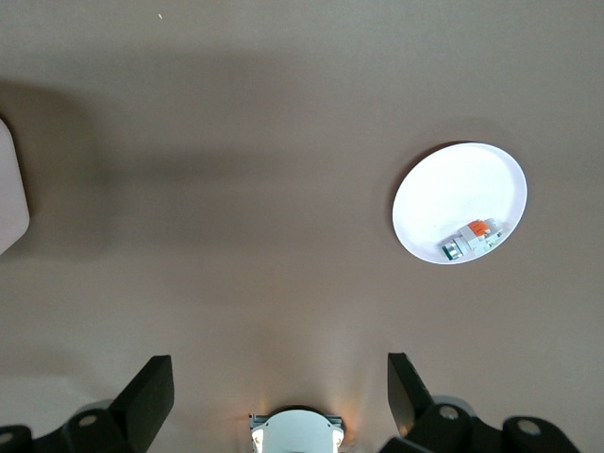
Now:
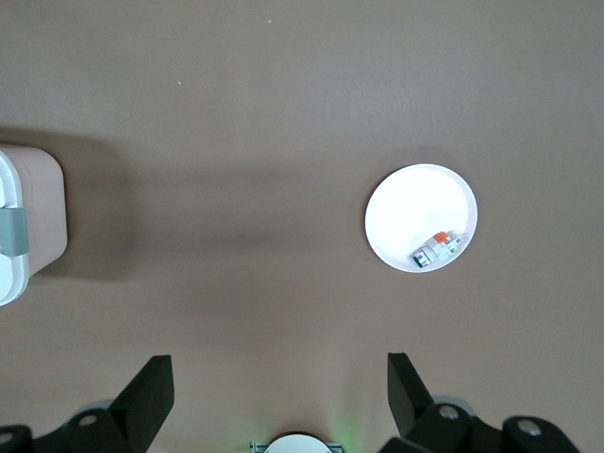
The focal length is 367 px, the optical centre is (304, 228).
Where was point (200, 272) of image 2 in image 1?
[194, 254]
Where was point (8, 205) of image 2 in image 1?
out of view
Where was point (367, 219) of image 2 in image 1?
[395, 205]
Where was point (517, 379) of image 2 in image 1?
[528, 364]
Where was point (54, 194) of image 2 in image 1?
[0, 165]
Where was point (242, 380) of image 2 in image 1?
[241, 361]
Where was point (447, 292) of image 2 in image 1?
[473, 282]
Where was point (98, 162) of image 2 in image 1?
[56, 121]
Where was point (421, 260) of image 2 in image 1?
[452, 253]
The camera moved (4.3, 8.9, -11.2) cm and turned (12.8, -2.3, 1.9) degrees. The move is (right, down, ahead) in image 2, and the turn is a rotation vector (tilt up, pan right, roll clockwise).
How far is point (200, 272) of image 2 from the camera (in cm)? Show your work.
Match in image 1: (194, 254)
Lens distortion: small
Without the rotation = (194, 254) rotated by (-12.8, 2.3, -1.9) degrees = (208, 342)
Disparity in y = 342 - 272 = 70 px
Pixels from centre = 342 - 228 = 114 px
Depth = (focal length · move down - pixels from centre · move ahead) / disparity = (367 · 8.9 - 114 · (-11.2)) / 70 = (3266.3 - (-1276.8)) / 70 = 4543.1 / 70 = 64.9 cm
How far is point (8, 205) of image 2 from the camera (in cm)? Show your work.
Match in image 1: out of view, so can't triangulate
Depth ≈ 46.9 cm
